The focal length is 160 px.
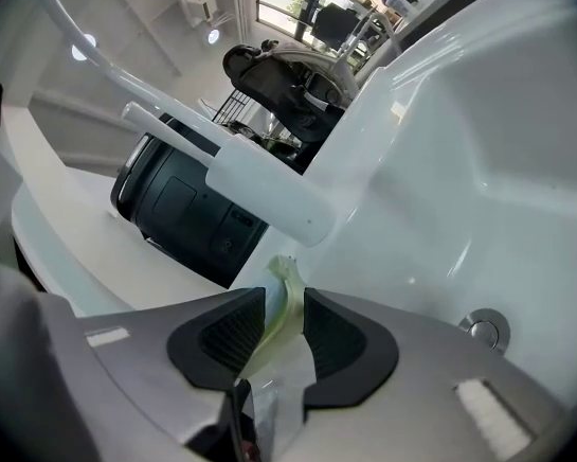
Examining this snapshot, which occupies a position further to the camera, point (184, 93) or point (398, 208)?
point (184, 93)

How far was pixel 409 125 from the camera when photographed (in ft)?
0.337

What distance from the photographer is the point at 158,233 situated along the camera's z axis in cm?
49.3

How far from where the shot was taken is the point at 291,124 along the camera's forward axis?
29.62 inches

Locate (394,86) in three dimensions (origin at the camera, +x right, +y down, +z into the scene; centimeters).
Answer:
(12.7, -16.6, 12.3)

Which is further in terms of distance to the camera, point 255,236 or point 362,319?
point 255,236

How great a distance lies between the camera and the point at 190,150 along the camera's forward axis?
10.2 cm

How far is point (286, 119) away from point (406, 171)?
84.4 cm

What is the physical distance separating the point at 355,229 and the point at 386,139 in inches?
3.37

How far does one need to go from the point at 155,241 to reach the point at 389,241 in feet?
2.316

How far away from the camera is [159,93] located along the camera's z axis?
0.088 meters

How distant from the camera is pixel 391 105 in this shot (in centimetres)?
12.0

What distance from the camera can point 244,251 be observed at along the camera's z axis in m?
0.565

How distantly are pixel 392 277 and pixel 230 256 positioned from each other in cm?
52.3

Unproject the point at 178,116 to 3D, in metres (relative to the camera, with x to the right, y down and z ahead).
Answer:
(-0.094, -0.095, 0.099)

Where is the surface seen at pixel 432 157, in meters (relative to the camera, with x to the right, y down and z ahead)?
(0.131, -0.063, 0.106)

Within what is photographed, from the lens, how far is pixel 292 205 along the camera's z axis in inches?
4.88

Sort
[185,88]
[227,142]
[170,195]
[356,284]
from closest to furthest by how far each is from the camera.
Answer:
[227,142] < [356,284] < [170,195] < [185,88]

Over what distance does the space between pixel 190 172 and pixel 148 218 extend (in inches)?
9.19

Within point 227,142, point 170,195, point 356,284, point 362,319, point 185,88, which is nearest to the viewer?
point 362,319

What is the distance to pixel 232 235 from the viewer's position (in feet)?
1.800

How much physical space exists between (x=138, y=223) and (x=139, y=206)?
7.0cm

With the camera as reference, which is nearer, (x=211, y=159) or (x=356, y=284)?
(x=211, y=159)
